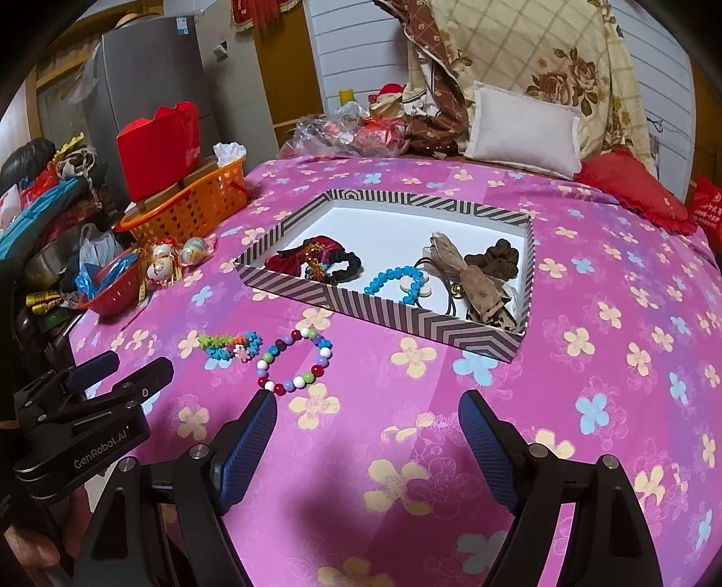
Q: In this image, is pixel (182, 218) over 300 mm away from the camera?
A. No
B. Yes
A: B. Yes
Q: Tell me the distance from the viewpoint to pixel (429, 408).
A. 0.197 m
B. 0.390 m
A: A. 0.197 m
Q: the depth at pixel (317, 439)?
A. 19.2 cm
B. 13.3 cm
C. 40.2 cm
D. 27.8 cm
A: A. 19.2 cm
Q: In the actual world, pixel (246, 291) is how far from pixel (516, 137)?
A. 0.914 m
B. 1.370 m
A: A. 0.914 m
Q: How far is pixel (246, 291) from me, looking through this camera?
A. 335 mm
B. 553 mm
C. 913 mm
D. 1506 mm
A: A. 335 mm
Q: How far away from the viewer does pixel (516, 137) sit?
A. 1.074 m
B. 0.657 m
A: B. 0.657 m
